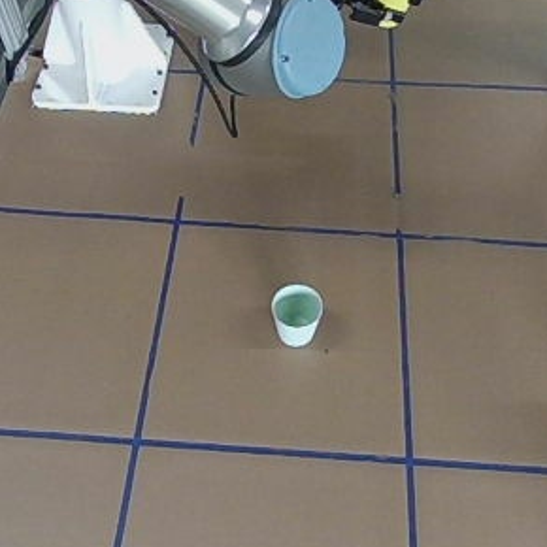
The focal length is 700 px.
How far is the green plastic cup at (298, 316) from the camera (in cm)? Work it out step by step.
Real size ≈ 10.2 cm
Opposite edges: (298, 283), (298, 348)
Apparent size = 348 − 283 = 65 px
Depth = focal length × real size ÷ apparent size = 700 × 10.2 ÷ 65 = 109.8 cm
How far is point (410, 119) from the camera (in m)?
1.40
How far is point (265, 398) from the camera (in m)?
1.06
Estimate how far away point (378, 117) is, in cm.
139.6
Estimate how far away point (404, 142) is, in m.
1.37
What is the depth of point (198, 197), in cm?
128.5
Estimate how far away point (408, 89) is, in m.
1.45
